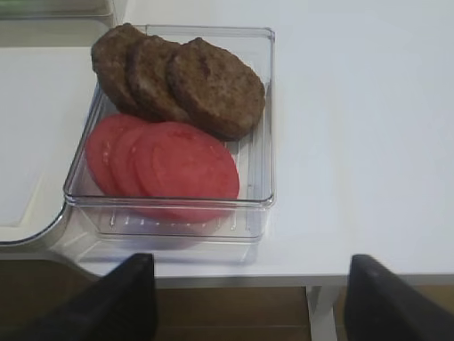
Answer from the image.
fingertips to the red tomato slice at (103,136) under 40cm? Yes
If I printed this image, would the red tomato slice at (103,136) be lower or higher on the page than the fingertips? Higher
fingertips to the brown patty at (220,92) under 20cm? No
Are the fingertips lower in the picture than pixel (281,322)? No
